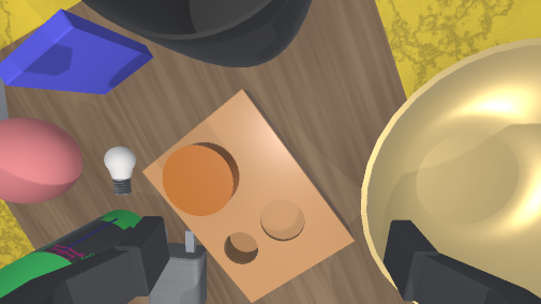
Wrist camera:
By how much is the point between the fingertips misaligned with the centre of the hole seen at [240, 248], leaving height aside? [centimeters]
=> 4.8 cm.
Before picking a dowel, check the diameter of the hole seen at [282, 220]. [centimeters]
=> 2.9 cm.
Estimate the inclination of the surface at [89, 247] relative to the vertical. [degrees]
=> 0 deg.
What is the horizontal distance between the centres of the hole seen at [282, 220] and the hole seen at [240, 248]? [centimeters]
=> 3.6 cm.
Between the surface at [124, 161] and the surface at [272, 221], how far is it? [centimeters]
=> 11.0 cm.
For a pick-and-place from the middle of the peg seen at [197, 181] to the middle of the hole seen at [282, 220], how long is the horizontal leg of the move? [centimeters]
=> 5.8 cm.
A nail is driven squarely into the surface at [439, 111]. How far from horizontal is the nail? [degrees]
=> 49 deg.
